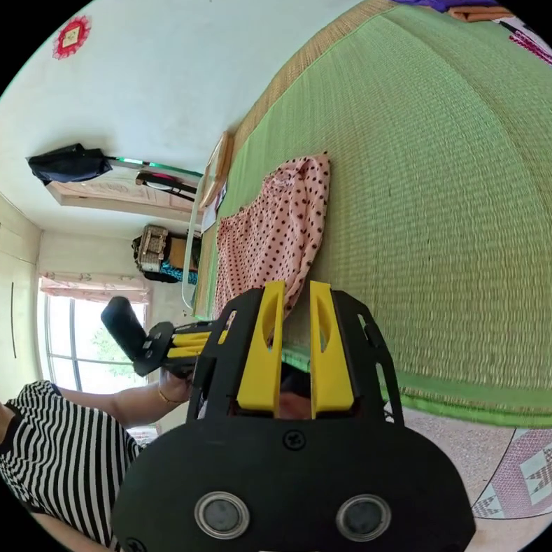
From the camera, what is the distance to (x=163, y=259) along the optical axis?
2233mm

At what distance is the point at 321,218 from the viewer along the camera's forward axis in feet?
0.863

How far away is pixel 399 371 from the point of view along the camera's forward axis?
0.147 metres

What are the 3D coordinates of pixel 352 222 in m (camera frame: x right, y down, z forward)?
(0.095, -0.068, 0.230)

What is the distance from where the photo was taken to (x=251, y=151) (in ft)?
2.071

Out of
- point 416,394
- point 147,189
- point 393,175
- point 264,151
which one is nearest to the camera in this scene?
point 416,394

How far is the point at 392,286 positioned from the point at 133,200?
2.368 meters

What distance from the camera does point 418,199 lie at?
6.17 inches

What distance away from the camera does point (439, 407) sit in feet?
0.347

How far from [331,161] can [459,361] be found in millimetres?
307

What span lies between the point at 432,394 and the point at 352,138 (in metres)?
0.334

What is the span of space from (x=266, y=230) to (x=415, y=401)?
38.8 cm

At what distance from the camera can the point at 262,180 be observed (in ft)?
1.666

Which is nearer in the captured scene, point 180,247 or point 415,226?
point 415,226

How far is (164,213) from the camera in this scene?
1.967 metres

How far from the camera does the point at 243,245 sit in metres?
0.519

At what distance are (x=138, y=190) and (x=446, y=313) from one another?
6.954ft

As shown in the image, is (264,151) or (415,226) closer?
(415,226)

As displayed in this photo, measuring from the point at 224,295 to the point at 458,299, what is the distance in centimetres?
52.7

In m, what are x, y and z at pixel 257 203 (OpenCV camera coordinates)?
(-0.047, -0.178, 0.467)

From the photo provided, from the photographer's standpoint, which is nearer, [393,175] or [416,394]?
[416,394]

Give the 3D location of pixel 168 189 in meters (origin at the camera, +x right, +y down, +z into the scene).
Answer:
(-0.816, -0.645, 1.292)

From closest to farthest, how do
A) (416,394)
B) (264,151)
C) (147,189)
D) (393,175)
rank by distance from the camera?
(416,394) → (393,175) → (264,151) → (147,189)
